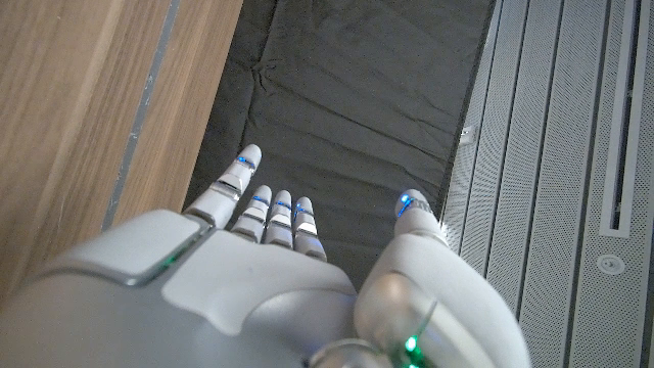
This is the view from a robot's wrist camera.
For this image, is the surface at 546,62 less than 60 cm away from the camera? (Y/N)
N
Between the surface at 517,137 and the surface at 545,353, which is at greater depth?
The surface at 517,137
Compare the depth of the surface at 507,228 and the surface at 463,185; which is closer to the camera?
The surface at 507,228
If I drew a straight line from the surface at 517,137 to the surface at 546,62, how long would it be?
42 cm
